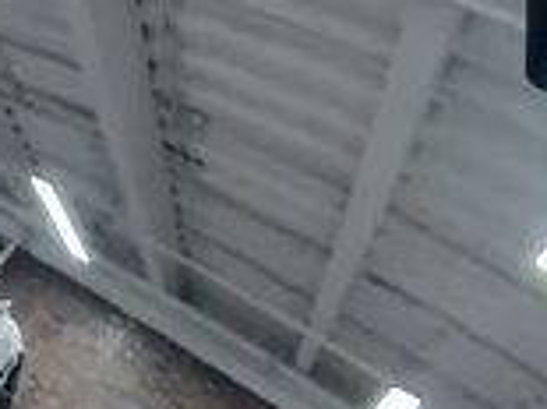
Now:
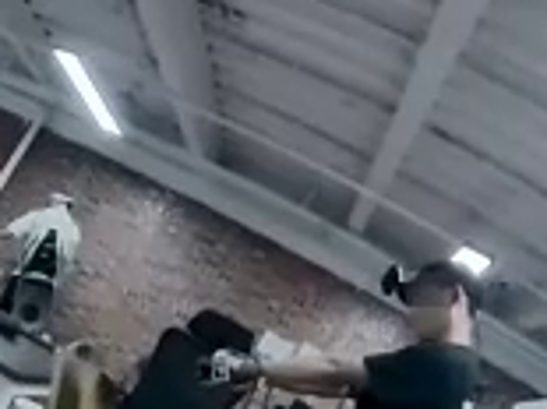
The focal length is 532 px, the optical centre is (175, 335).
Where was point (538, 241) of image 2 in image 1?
[474, 385]
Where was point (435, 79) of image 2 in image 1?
[365, 227]
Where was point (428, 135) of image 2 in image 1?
[365, 281]
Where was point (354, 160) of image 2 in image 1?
[300, 302]
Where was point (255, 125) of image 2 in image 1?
[212, 264]
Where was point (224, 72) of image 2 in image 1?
[185, 214]
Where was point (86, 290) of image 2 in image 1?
[40, 406]
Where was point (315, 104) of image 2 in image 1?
[266, 247]
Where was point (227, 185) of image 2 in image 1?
[182, 317]
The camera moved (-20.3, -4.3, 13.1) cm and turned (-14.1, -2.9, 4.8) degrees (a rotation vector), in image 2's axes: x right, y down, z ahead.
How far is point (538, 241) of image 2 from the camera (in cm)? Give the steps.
Match in image 1: (474, 385)
Lens distortion: too large to triangulate
Depth by eye ≈ 336.5 cm
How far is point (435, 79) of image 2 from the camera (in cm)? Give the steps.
Match in image 1: (365, 227)
Lens distortion: too large to triangulate
Depth by eye ≈ 218.9 cm
